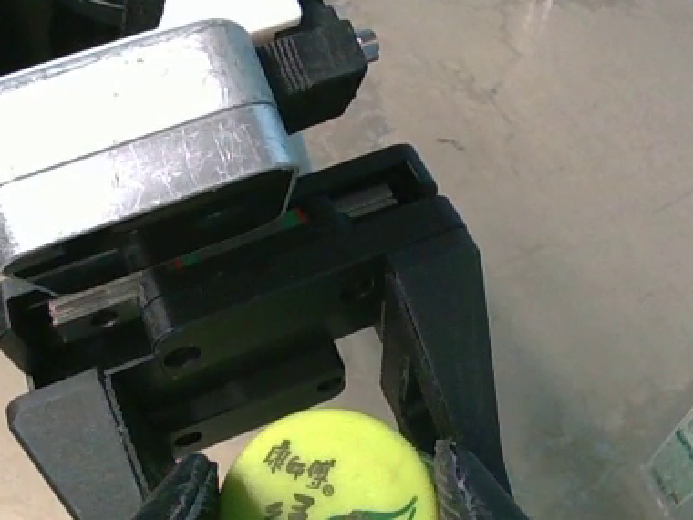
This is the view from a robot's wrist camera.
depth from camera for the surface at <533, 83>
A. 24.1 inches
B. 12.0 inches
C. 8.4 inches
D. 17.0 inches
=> A.
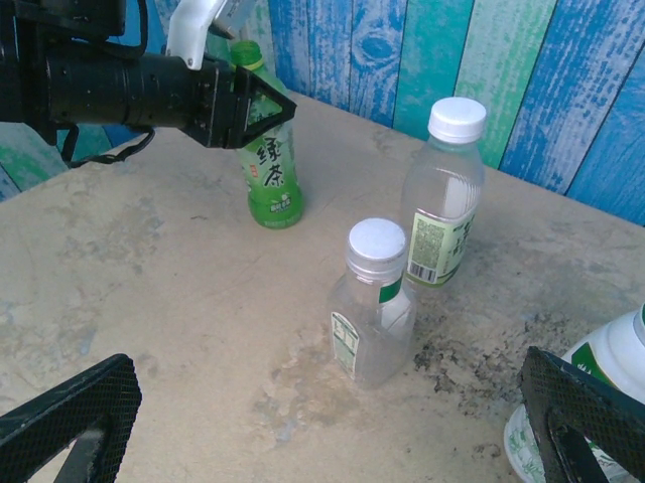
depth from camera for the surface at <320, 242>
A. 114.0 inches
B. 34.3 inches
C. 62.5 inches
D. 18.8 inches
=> D.
